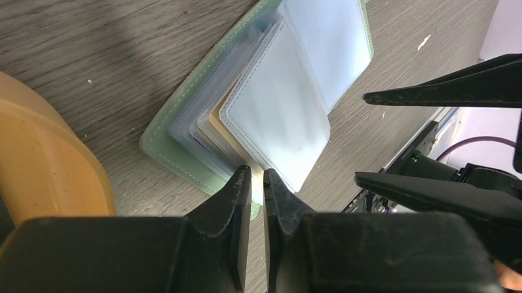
Operator: Please indicate whether the gripper jaws are to the right or left of the cream credit card @ column 222, row 127 in the image.
a: left
b: right
Robot: b
Operator: Does the yellow-orange dish @ column 35, row 155 lie to the left of the gripper?
a: No
b: Yes
Robot: b
